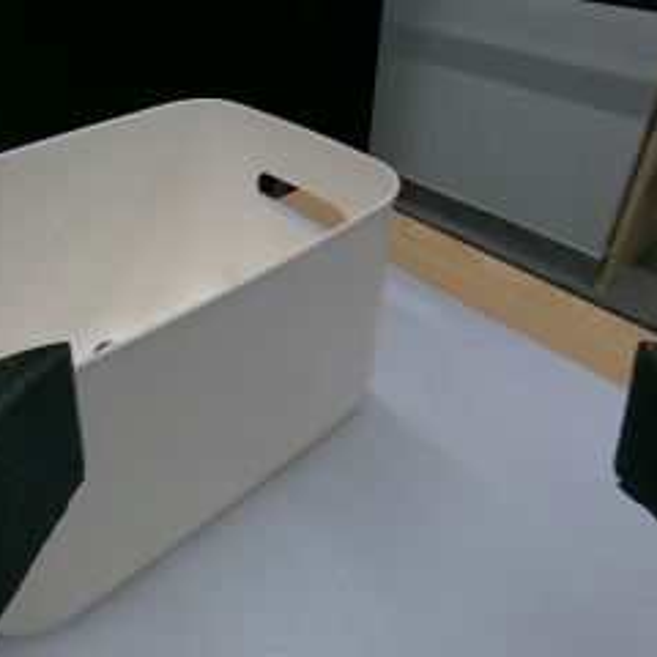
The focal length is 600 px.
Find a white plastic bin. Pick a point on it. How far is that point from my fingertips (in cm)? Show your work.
Where the fingertips would meet: pixel (344, 362), depth ≈ 11.2 cm
White plastic bin: pixel (99, 239), depth ≈ 37.7 cm
Forward = object depth - fingertip depth = 37.7 - 11.2 = 26.5 cm
Right of the fingertips ≈ -13.4 cm
Down from the fingertips ≈ -6.2 cm
Total distance = √(forward² + right² + down²) = √(26.5² + (-13.4)² + (-6.2)²) = 30.3 cm
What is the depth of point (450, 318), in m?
0.43
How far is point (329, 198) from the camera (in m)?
0.34
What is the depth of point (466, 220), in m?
1.64
